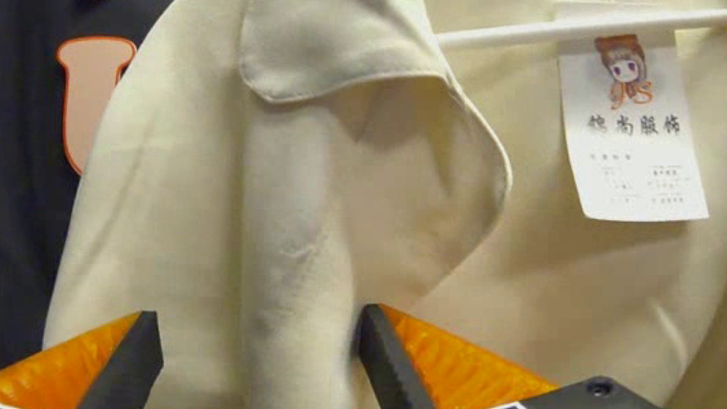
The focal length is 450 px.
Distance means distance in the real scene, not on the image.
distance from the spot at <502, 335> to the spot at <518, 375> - 2.5 inches.
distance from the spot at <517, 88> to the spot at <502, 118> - 0.6 inches.
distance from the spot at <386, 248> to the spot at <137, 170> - 3.2 inches.
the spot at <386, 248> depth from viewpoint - 5.3 inches.
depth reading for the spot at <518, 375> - 3.9 inches.
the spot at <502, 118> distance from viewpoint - 6.2 inches.
